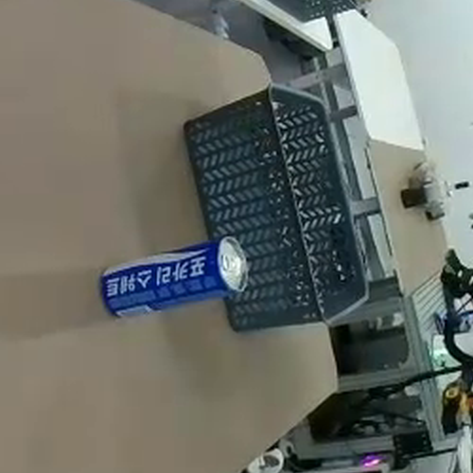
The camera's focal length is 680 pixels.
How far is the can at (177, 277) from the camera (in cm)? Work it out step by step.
True size ≈ 14.1 cm
Edges: (103, 292), (246, 264)
Size in pixels = sqrt((246 - 103)^2 + (292 - 264)^2) = 146 px
Distance = focal length * true size / size in pixels = 680 * 14.1 / 146 = 65.7 cm
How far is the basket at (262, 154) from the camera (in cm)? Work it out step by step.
True size ≈ 28.6 cm
Edges: (248, 96), (304, 322)
Size in pixels = sqrt((304 - 248)^2 + (322 - 96)^2) = 233 px
Distance = focal length * true size / size in pixels = 680 * 28.6 / 233 = 83.5 cm
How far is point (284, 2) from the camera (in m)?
1.282
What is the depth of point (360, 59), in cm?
269.0
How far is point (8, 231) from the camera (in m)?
0.538
